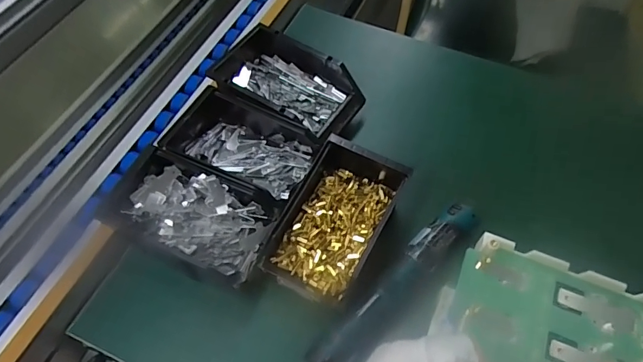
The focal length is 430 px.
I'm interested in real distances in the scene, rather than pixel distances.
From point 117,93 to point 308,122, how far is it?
0.708 metres

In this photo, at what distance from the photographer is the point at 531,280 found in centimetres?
34.3

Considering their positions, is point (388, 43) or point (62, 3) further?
point (62, 3)

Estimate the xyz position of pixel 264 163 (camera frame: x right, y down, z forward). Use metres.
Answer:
(-0.071, -0.022, 0.532)

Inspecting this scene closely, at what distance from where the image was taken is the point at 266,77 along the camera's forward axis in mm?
598

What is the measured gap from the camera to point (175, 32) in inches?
46.08

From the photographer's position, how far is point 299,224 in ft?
1.578

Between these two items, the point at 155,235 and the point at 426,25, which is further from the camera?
the point at 426,25

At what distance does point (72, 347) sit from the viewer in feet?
1.594

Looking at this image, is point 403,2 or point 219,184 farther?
point 403,2

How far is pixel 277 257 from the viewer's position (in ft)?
1.521

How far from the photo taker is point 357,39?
0.704 meters

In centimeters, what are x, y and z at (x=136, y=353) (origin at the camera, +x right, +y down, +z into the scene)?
(-20.7, 19.4, 48.2)

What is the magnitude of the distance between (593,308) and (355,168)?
0.929ft

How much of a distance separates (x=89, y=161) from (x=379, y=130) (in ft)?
2.389

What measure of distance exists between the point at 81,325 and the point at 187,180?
0.191 metres

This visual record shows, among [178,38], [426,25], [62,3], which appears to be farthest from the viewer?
[426,25]

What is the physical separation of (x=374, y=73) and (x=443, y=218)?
303 millimetres

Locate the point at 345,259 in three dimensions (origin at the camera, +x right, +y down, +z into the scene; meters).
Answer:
(0.026, 0.086, 0.472)

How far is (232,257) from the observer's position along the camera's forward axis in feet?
1.531

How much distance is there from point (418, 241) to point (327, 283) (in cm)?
11.5

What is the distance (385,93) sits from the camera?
0.714 meters

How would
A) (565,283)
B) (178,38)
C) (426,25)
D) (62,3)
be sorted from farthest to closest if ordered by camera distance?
(426,25) > (178,38) > (62,3) > (565,283)
